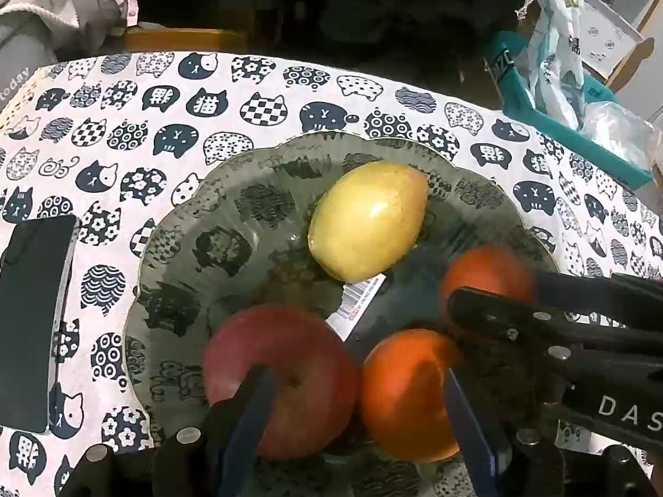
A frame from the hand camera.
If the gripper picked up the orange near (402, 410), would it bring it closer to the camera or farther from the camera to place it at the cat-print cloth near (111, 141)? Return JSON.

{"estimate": "farther"}

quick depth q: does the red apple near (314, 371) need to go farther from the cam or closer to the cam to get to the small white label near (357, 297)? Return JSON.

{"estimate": "farther"}

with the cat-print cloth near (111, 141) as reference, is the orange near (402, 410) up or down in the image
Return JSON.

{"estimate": "down"}

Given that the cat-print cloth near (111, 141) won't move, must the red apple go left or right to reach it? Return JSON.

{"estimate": "left"}

